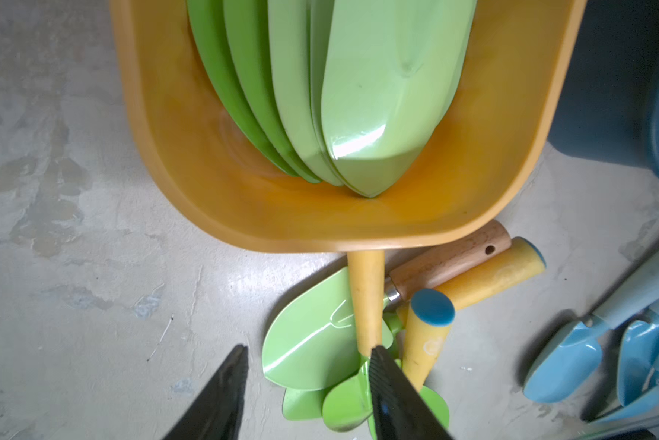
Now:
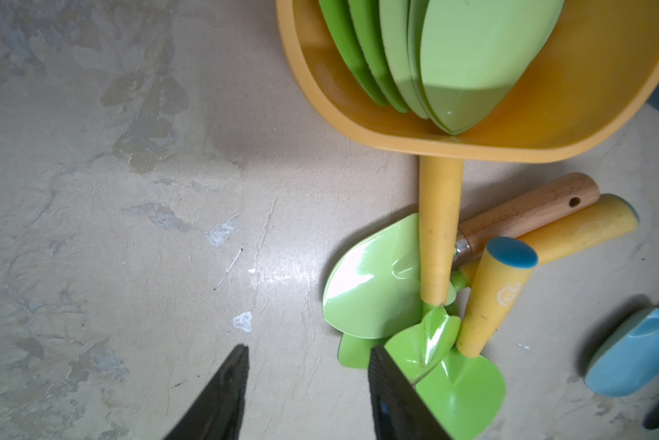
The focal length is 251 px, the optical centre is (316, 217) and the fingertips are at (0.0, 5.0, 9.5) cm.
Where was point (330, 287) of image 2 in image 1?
[267, 347]
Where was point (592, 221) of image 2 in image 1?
[506, 266]
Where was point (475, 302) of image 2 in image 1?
[407, 349]
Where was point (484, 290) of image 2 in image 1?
[412, 340]
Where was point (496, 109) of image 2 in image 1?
[413, 165]
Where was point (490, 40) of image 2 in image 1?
[394, 112]
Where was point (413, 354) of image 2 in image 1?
[357, 400]
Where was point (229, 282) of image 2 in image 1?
[163, 351]
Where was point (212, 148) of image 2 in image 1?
[125, 225]
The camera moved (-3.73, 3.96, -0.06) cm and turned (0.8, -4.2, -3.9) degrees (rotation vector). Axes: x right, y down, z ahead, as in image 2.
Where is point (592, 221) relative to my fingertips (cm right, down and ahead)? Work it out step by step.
Same point in image 1: (506, 266)
Lens distortion: small
Corrected for the turn = (506, 266) rotated by (-0.8, 4.2, 3.9) degrees = (533, 287)
Parallax in y = 287 - 221 = 66 px
Pixels from centre = 287 - 217 = 70 px
Depth = (focal length * move down - pixels from centre * move ahead) / parallax = (251 * 3.96 - 70 * (-0.06)) / 66 = (993.96 - (-4.2)) / 66 = 998.16 / 66 = 15.1 cm
Right of the camera = (x - centre x) * depth / focal length = (592 - 316) * 15.1 / 251 = 16.6 cm
Down from the camera = (y - centre y) * depth / focal length = (221 - 217) * 15.1 / 251 = 0.2 cm
Offset = (right, down, depth) - fingertips = (16.6, 0.2, 15.1) - (0.0, 5.0, 9.5) = (16.6, -4.8, 5.6) cm
Between the fingers? no
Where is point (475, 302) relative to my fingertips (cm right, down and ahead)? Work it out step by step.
Same point in image 1: (407, 349)
Lens distortion: small
Corrected for the turn = (407, 349) rotated by (-0.8, 4.2, 3.9) degrees = (419, 364)
Parallax in y = 364 - 302 = 62 px
Pixels from centre = 364 - 217 = 147 px
Depth = (focal length * move down - pixels from centre * move ahead) / parallax = (251 * 3.96 - 147 * (-0.06)) / 62 = (993.96 - (-8.82)) / 62 = 1002.78 / 62 = 16.2 cm
Right of the camera: about 10.3 cm
Down from the camera: about 5.1 cm
Offset = (right, down, depth) - fingertips = (10.3, 5.1, 16.2) - (0.0, 5.0, 9.5) = (10.3, 0.1, 6.7) cm
Between the fingers? no
